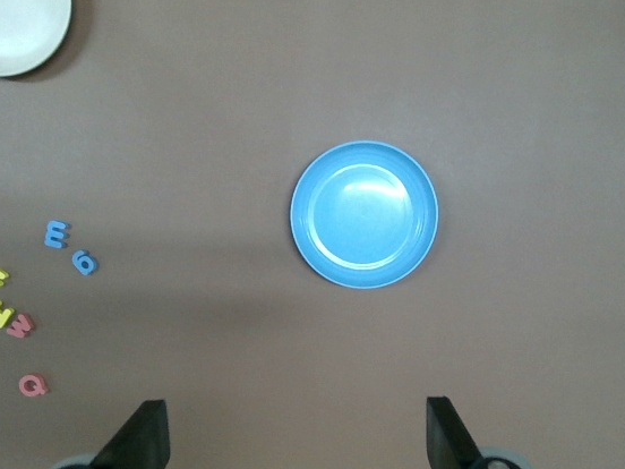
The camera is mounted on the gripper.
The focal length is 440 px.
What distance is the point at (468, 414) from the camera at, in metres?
0.634 m
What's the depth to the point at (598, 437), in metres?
0.631 m
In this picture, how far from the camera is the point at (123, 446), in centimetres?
11.7 cm
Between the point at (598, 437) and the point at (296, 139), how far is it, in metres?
0.628 m
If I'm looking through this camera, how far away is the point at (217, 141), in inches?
23.9 in
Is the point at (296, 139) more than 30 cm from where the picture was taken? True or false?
true
